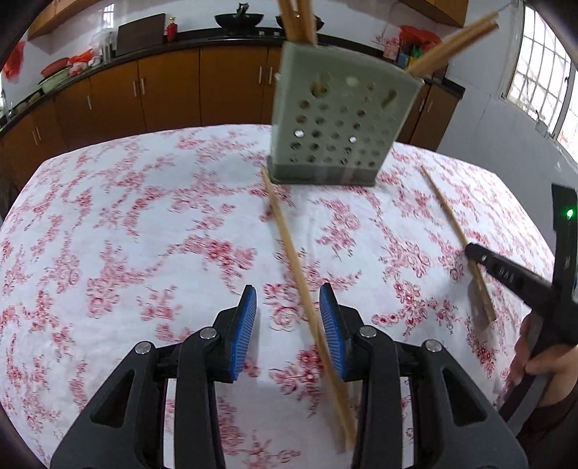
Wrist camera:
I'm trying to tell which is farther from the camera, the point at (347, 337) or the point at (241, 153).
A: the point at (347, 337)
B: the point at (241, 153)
B

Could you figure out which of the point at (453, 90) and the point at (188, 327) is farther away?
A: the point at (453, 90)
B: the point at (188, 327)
A

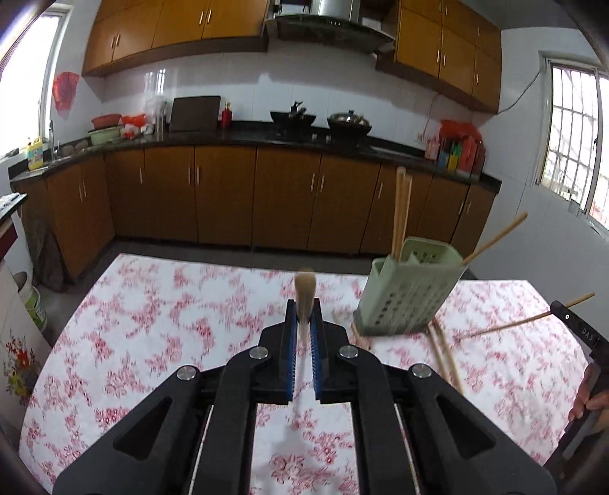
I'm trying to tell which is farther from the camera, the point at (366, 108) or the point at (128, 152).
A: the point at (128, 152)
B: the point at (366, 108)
B

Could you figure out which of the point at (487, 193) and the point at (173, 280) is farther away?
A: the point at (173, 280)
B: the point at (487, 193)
B

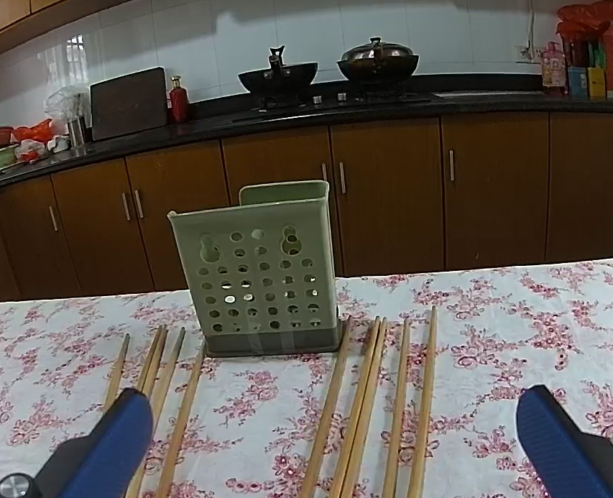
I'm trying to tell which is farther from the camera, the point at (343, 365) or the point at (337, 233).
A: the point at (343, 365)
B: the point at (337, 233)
B

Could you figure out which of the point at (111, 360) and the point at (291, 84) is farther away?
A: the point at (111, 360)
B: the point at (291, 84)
B

